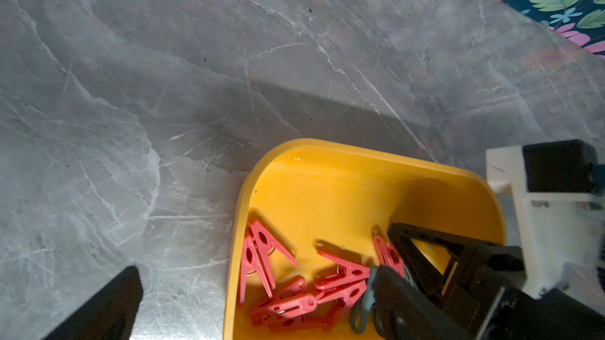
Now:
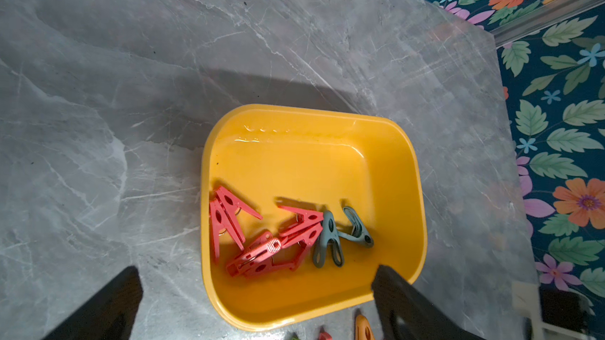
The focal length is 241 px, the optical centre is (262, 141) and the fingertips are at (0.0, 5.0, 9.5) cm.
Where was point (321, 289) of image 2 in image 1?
out of view
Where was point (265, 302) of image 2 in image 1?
out of view
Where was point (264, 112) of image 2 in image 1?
[321, 149]
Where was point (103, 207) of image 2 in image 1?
[129, 223]
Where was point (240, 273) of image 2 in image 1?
[264, 325]
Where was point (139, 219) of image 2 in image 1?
[164, 242]
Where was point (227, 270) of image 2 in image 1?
[250, 318]
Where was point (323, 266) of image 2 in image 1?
[363, 333]
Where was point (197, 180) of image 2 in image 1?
[230, 207]
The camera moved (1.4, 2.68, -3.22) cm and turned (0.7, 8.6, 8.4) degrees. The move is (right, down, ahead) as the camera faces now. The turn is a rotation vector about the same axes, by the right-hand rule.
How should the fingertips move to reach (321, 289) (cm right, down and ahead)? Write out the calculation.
Same point in image 1: out of view, so can't triangulate
Depth ≈ 22.4 cm
Right of the camera ≈ 5.5 cm
Down from the camera ≈ 12.9 cm
Offset = (right, down, depth) - fingertips = (5.5, 12.9, 22.4) - (0.0, 5.0, 9.5) = (5.5, 7.9, 12.9) cm
Between the fingers? no
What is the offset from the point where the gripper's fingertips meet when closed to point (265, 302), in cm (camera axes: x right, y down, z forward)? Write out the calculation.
Same point in image 1: out of view, so can't triangulate
Depth ≈ 20.4 cm
Right of the camera ≈ 0.3 cm
Down from the camera ≈ 12.8 cm
Offset = (right, down, depth) - fingertips = (0.3, 12.8, 20.4) - (0.0, 5.0, 9.5) = (0.3, 7.8, 10.9) cm
Between the fingers? no
